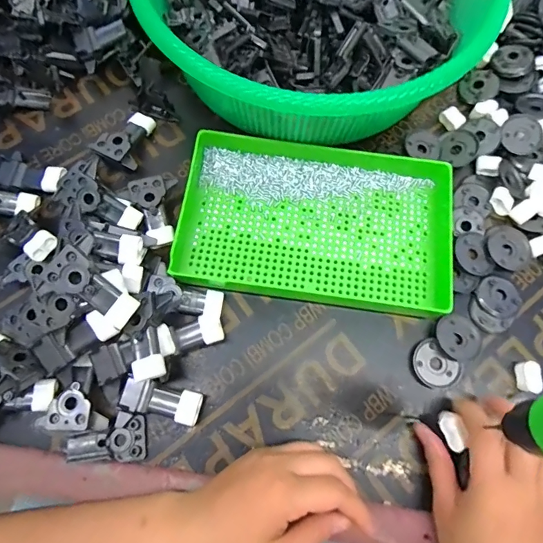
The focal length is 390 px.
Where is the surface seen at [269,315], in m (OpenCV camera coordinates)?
(-0.002, 0.041, 0.363)

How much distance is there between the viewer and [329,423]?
1.101ft

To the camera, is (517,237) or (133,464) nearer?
(133,464)

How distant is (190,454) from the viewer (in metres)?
0.325

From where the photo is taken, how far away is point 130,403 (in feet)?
1.048

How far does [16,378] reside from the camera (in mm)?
306

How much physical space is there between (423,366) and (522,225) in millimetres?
180

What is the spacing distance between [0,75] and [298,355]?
0.438 m

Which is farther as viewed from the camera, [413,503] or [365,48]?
[365,48]

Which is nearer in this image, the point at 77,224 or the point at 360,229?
the point at 77,224

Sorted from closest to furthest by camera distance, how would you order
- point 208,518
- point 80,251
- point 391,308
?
1. point 208,518
2. point 80,251
3. point 391,308

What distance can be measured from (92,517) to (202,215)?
26.5cm

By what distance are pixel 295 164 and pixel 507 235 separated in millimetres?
219

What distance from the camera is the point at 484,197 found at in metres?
0.397

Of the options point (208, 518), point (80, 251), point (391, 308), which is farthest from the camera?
point (391, 308)

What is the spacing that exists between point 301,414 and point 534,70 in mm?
443

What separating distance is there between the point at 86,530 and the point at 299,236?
294 mm

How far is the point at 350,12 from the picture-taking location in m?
0.390

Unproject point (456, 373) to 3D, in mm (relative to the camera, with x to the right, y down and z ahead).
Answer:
(163, 90, 346)

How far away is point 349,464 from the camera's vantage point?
1.077 feet

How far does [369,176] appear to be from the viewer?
0.393m

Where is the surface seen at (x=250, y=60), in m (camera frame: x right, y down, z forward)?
(-0.020, -0.197, 0.365)

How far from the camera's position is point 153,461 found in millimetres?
321
